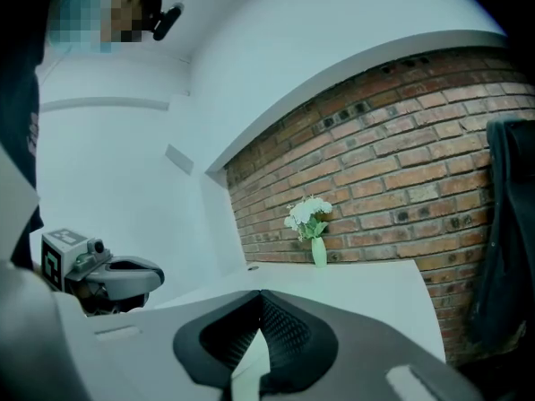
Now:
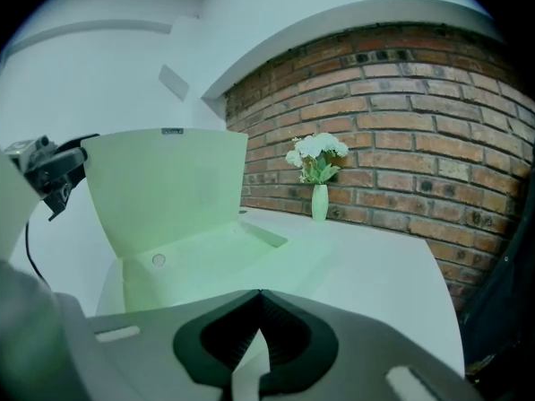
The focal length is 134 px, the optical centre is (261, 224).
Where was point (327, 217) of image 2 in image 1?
[328, 262]
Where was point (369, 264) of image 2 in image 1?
[363, 297]
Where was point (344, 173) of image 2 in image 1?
[333, 224]
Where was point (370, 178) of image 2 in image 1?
[355, 224]
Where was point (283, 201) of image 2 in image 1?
[288, 253]
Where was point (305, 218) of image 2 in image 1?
[309, 265]
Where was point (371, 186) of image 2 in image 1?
[357, 229]
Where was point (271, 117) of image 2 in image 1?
[266, 186]
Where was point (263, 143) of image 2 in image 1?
[263, 208]
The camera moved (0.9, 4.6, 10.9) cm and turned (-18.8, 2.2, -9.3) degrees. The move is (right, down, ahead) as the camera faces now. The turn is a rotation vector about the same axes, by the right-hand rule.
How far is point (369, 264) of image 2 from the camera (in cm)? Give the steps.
Same point in image 1: (363, 297)
Lens distortion: too large to triangulate
Depth by eye ~ 21.4 cm
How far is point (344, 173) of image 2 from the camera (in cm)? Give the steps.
Same point in image 1: (333, 224)
Lens distortion: too large to triangulate
Depth by eye ~ 37.4 cm
